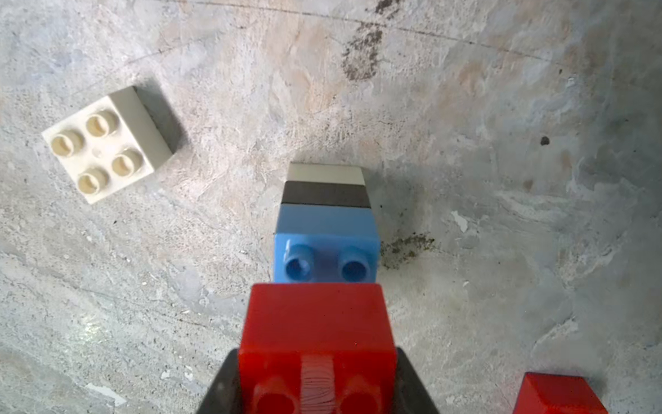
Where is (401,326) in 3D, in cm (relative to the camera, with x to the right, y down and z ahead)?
(3.5, 5.4, 20.3)

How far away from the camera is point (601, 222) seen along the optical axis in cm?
18.7

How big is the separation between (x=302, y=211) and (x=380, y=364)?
0.059 metres

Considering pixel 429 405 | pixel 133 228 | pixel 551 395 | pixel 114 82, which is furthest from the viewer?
pixel 551 395

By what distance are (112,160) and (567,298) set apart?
21.5cm

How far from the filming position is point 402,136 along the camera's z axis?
163 millimetres

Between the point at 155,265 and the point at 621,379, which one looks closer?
the point at 155,265

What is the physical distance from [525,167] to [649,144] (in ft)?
0.174

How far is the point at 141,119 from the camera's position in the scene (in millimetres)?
145

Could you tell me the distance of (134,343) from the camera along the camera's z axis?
0.667 ft

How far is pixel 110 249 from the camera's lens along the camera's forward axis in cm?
17.9

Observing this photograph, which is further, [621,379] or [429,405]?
[621,379]

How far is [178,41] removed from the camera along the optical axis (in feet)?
0.462

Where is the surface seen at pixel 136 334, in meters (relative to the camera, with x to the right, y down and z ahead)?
(-0.101, 0.060, 0.201)

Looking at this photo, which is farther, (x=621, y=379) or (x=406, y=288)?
(x=621, y=379)

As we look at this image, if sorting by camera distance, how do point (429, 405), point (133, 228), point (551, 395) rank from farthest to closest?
point (551, 395)
point (133, 228)
point (429, 405)

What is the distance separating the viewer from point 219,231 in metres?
0.178

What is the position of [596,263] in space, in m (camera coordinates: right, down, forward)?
(0.127, 0.023, 0.195)

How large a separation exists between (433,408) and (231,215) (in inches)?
4.68

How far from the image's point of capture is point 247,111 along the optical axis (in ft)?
0.506

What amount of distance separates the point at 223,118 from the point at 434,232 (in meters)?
0.108

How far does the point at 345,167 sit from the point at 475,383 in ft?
0.443

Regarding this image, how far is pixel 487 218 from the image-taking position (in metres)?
0.182
